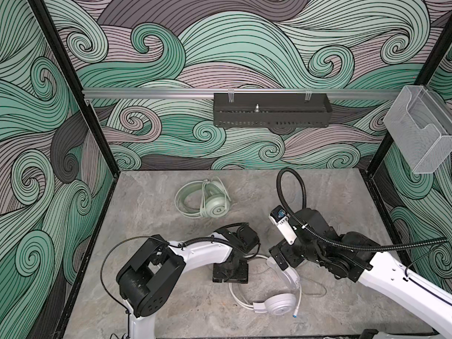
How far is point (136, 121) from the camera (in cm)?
109.9
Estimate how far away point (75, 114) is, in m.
0.985
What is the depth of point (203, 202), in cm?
103.2
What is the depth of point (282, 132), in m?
1.142
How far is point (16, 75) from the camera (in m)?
0.715
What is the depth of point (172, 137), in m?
1.171
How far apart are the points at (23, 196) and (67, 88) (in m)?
0.427
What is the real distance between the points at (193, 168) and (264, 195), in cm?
35.8
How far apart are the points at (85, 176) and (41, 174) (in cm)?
23.9
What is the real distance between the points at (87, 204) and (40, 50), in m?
0.535
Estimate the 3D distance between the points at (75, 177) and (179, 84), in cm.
50.8
